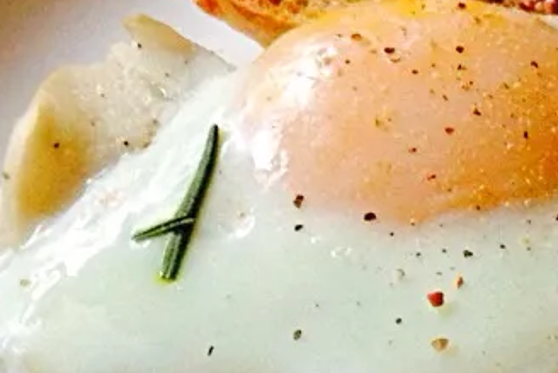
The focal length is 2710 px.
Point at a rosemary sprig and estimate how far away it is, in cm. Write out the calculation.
Position in the image: (184, 212)
Edge pixels: (157, 276), (218, 128)
Apparent size = √((218 - 157)² + (276 - 128)²) = 160 px
True size ≈ 1.9 cm
Depth = focal length · true size / apparent size = 2710 · 1.9 / 160 = 32.2 cm
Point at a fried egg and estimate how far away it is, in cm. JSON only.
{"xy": [364, 242], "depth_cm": 32.4}
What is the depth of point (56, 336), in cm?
32.2
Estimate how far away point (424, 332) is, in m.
0.316
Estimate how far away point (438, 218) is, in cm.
32.6
